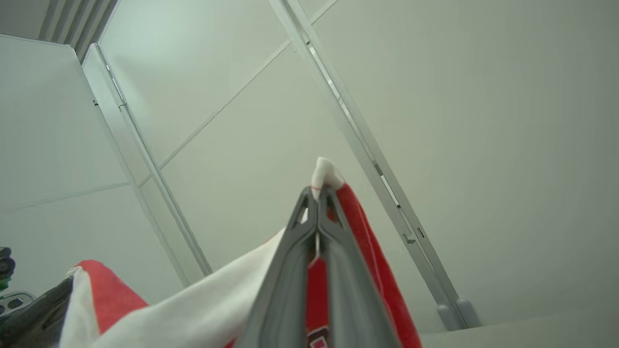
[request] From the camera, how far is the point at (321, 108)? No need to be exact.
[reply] Looks like 0.68 m.
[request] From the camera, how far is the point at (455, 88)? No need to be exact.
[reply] Looks like 0.54 m.
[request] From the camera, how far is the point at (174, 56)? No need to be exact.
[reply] Looks like 0.87 m.
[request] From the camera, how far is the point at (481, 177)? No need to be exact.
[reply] Looks like 0.56 m.
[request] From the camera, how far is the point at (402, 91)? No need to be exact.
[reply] Looks like 0.59 m.
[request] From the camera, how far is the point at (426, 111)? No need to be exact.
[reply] Looks like 0.58 m.
